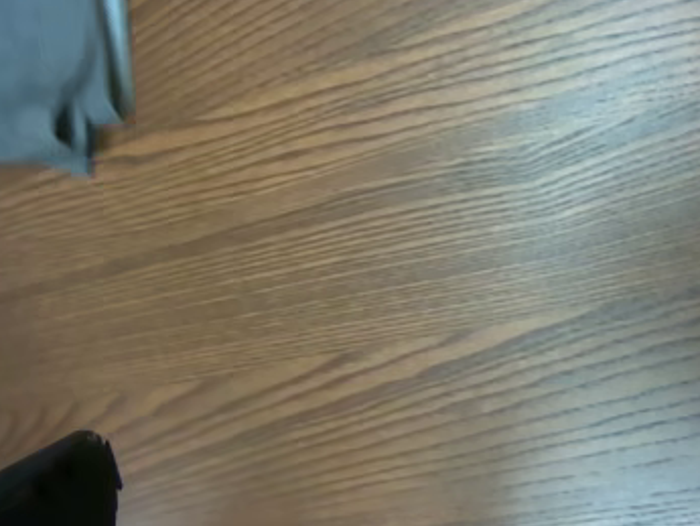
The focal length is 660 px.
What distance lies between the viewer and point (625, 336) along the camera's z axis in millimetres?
330

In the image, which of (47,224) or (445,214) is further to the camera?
(47,224)

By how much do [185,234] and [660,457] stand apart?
0.313 metres

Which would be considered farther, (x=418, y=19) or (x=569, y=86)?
(x=418, y=19)

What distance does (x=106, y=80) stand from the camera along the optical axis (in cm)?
44.1

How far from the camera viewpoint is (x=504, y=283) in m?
0.354

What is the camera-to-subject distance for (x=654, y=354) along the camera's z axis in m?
0.325

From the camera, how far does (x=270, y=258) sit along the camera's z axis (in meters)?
0.417

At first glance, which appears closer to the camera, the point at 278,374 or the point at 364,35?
the point at 364,35

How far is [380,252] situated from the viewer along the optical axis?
38.3 cm

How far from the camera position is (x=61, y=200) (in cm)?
48.4

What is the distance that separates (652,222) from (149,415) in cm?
35.6

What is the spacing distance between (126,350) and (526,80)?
327 mm

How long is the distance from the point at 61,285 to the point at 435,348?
0.927 ft

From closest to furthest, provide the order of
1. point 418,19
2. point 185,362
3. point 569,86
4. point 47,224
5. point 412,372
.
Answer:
point 569,86 → point 418,19 → point 412,372 → point 185,362 → point 47,224

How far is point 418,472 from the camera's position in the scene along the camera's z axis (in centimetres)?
39.6

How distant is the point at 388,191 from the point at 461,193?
43mm

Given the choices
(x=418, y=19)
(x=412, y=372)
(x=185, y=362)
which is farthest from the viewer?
(x=185, y=362)

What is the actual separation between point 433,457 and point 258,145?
0.214 m

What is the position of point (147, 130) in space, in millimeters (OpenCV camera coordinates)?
(-131, -87, 443)

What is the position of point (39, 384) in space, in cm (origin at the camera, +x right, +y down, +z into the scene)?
(-22.9, 9.0, 52.3)

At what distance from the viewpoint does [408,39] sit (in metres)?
0.355

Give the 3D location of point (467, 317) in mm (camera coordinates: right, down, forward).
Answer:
(67, 30, 366)
